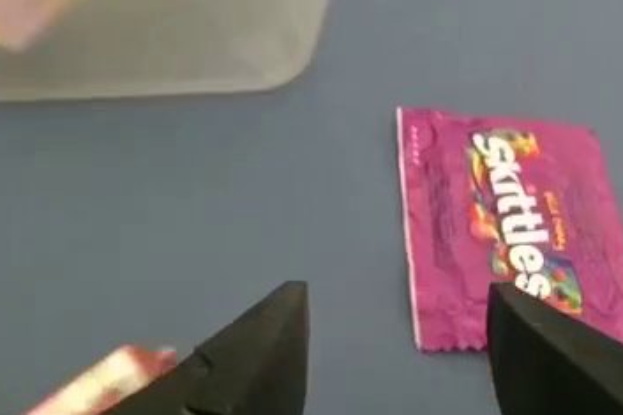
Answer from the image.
[request] how far sideways is the magenta packet @ (512, 214) from the tool tip
A. 40 millimeters left
B. 40 millimeters right
[reply] B.
[request] Forward distance along the approach axis, fingertips to the magenta packet @ (512, 214)?
A. 105 millimeters
B. 71 millimeters
[reply] B.
